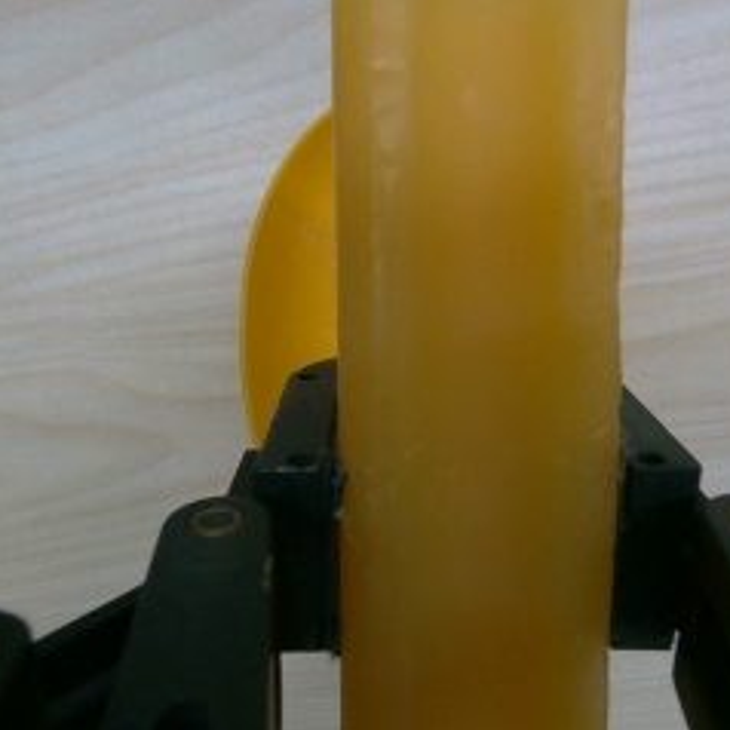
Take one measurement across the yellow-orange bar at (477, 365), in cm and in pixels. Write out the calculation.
Actual size ≈ 3.1 cm
Endpoints: (341, 365), (618, 365)
Apparent size = 618 - 341 = 277 px
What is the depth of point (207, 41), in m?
0.191
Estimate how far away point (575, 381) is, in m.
0.071
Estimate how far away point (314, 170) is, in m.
0.151
